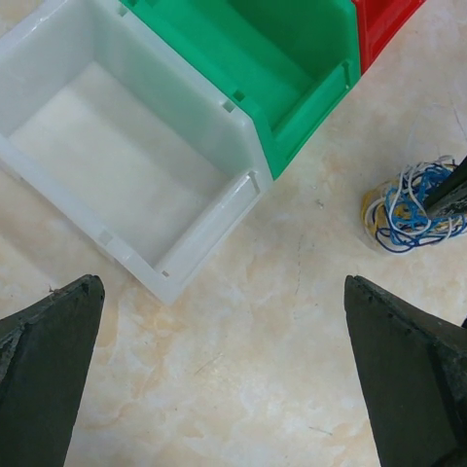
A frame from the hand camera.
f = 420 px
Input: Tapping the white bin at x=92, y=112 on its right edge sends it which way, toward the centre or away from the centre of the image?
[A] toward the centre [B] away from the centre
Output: [B]
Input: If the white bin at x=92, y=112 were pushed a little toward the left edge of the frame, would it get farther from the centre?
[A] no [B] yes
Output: [B]
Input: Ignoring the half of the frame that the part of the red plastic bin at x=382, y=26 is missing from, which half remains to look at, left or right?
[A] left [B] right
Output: [B]
